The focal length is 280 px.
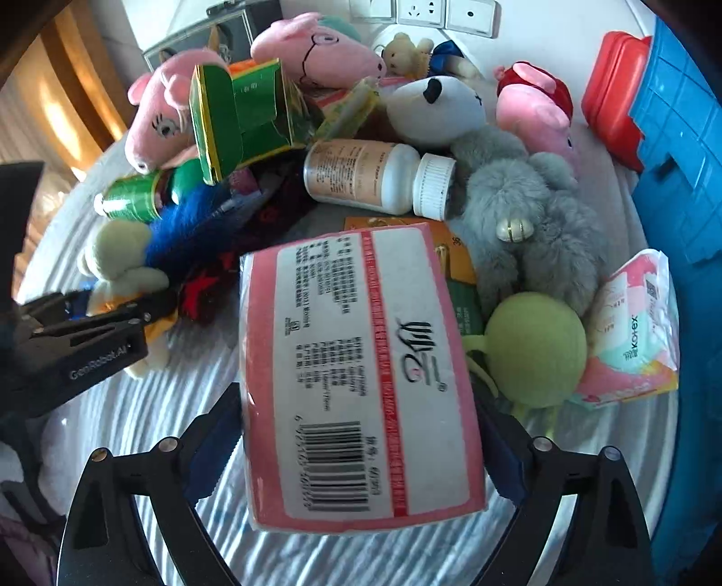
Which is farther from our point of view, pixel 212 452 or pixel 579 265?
pixel 579 265

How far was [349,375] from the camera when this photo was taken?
3.39 inches

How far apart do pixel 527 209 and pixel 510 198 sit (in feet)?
0.038

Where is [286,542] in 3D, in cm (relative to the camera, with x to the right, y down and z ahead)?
(-4.1, 13.9, 11.7)

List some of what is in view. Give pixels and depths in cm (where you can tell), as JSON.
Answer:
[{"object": "pill bottle", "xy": [375, 175], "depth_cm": 15.8}, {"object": "blue crate", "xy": [686, 179]}, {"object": "grey plush", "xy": [531, 212], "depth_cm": 12.0}, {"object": "green ball toy", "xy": [531, 346], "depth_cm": 11.4}]

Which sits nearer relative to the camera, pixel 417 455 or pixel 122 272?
pixel 417 455

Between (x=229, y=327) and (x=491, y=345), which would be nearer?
(x=491, y=345)

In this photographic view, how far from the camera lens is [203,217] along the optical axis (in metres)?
0.161

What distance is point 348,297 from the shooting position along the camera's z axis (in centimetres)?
9.6

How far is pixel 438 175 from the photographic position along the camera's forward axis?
0.147 m

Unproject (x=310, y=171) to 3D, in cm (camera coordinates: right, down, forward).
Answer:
(-3.1, -9.5, 17.5)

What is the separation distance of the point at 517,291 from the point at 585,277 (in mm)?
42

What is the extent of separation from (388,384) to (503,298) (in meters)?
0.094

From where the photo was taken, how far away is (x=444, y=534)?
0.114 m

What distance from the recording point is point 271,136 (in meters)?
0.109

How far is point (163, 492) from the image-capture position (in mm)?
46

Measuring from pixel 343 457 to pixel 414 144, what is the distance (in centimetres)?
18.9

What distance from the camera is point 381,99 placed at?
169 millimetres
